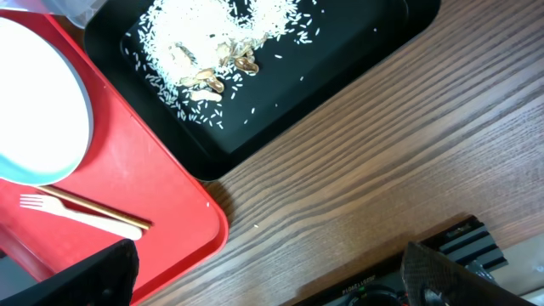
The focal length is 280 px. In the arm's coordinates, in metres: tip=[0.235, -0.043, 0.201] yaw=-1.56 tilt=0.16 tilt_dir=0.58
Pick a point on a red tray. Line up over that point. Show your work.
Red tray: pixel (129, 177)
Spot straight below the gripper: (285, 134)
Offset right in the image ≈ -0.191 m
Offset up in the image ≈ -0.068 m
Image right, in the arm's axes = (cos(yaw), sin(yaw)) = (cos(-1.56), sin(-1.56)) = (0.011, -1.000)
Image up, in the arm's axes = (-sin(yaw), cos(yaw)) = (1.000, 0.011)
Move = offset right × image right + offset up × image up = -0.191 × (0.011, -1.000) + (-0.068) × (1.000, 0.011) = (-0.070, 0.190) m
Goal = tip + move = (0.235, -0.043) + (-0.070, 0.190) = (0.165, 0.147) m
Distance to move = √((-0.070)² + 0.190²) = 0.202 m
Lined up before the move (within 0.02 m)? 0.202 ≥ 0.02, so no
